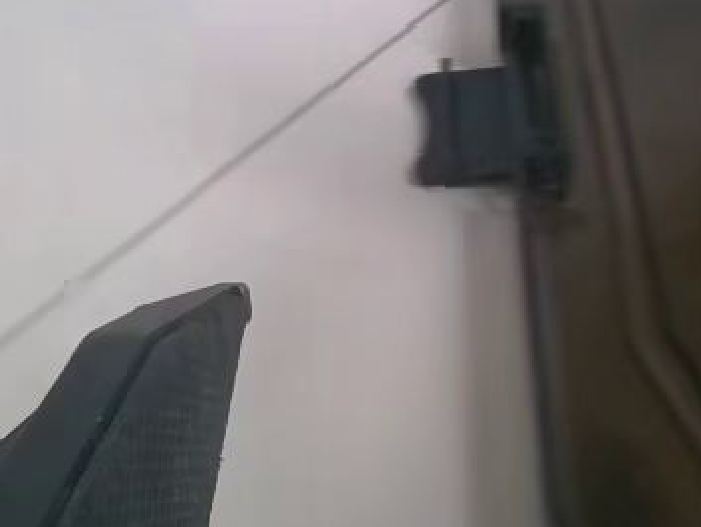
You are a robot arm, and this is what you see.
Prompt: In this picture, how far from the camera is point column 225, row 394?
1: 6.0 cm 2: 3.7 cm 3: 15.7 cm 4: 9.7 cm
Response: 4

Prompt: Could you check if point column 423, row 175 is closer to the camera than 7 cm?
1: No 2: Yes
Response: 1

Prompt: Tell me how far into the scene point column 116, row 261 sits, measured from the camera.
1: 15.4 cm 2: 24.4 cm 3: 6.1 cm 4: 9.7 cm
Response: 1

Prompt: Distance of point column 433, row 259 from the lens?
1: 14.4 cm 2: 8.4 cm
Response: 1

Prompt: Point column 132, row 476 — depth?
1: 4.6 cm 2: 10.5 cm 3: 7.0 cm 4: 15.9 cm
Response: 3

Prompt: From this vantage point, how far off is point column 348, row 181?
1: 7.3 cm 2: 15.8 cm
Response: 2

